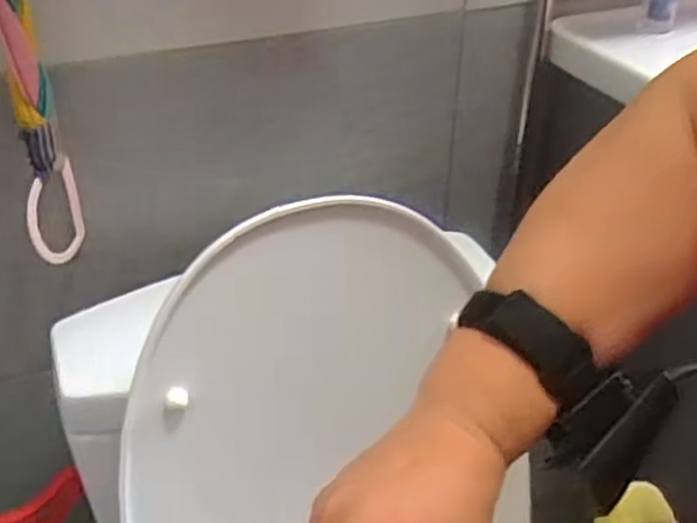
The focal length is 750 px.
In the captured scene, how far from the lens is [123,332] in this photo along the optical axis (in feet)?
2.096

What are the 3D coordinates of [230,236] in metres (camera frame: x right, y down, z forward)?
(-0.085, -0.018, 0.543)

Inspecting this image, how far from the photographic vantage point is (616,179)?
1.085 ft

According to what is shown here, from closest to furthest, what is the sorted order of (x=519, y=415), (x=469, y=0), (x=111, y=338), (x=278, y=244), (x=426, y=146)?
1. (x=519, y=415)
2. (x=278, y=244)
3. (x=111, y=338)
4. (x=469, y=0)
5. (x=426, y=146)

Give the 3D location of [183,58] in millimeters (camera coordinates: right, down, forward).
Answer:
(-138, -170, 631)

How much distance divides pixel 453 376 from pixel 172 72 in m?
0.415

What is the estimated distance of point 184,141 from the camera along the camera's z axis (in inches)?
26.63

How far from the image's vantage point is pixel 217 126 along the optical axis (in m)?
0.682

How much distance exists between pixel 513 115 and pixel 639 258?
0.492 metres

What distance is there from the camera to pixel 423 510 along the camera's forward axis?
292 millimetres

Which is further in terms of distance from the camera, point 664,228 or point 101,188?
point 101,188

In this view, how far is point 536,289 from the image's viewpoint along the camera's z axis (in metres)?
0.333

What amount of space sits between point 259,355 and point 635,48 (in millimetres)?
480

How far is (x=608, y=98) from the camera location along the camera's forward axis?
754 millimetres

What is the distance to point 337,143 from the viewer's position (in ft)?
2.428

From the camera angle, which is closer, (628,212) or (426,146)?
(628,212)

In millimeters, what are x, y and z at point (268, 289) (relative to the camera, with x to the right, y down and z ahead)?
(-62, 22, 580)

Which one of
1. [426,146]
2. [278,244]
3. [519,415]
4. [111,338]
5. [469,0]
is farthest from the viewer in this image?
[426,146]

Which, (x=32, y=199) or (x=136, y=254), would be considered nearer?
(x=32, y=199)

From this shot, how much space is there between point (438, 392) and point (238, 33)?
0.409m

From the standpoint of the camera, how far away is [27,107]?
57.1cm

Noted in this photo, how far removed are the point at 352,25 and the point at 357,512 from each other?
0.484 metres

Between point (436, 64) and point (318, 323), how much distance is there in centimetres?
29.3
